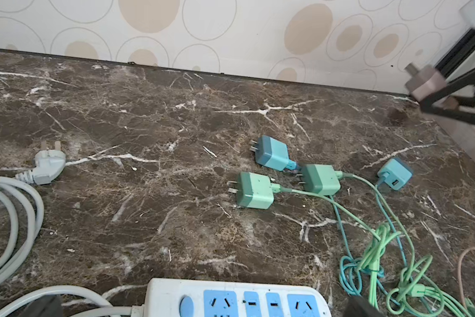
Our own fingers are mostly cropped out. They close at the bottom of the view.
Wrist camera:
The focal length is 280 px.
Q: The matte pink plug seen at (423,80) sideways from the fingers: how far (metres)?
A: From here, 0.302 m right.
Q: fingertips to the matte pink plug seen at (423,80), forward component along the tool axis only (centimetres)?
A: Looks like 31.0 cm.
